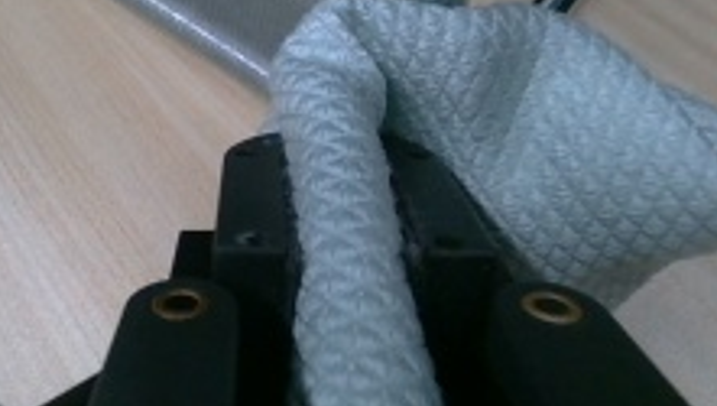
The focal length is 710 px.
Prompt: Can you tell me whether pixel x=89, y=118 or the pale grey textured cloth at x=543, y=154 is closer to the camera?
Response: pale grey textured cloth at x=543, y=154

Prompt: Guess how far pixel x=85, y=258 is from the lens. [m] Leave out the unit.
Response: 0.161

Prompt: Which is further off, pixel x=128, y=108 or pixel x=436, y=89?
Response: pixel x=128, y=108

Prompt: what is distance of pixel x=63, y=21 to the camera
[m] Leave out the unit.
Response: 0.184

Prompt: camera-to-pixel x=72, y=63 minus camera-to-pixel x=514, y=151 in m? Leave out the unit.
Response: 0.064

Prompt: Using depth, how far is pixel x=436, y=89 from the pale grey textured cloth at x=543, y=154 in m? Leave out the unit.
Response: 0.019

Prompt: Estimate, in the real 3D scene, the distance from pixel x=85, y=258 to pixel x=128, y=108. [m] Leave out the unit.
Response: 0.040

